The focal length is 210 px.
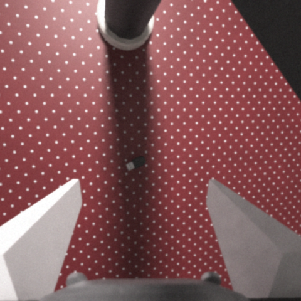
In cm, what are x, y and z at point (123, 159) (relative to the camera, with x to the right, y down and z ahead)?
(-4.9, 1.7, 37.6)

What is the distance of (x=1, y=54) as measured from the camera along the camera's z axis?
307mm

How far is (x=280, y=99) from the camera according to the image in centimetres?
44.2

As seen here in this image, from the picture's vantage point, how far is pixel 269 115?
0.44 metres

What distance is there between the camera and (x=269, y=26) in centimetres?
56.7

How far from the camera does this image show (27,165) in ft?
1.11

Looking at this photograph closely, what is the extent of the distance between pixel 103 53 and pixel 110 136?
0.14 metres

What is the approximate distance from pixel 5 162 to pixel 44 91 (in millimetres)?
129

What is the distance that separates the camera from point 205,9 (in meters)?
0.38

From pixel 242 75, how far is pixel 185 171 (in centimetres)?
21.9

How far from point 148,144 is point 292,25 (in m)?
0.48

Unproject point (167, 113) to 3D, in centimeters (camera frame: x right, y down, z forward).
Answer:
(3.0, -6.9, 38.4)

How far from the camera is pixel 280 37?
1.865 ft

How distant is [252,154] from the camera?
445 mm
